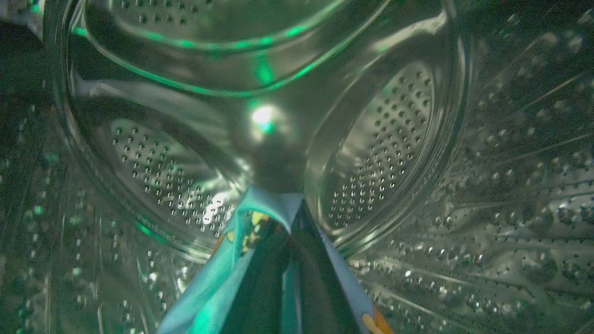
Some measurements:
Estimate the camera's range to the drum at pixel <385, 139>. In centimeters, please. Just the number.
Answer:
32.4
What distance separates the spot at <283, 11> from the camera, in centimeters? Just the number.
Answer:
24.1
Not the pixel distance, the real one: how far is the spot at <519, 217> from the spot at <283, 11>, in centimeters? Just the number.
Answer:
32.4
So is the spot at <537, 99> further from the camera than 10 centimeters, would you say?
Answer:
Yes
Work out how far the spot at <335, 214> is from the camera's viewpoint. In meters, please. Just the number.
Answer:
0.371
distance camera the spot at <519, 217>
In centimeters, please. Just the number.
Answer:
22.0
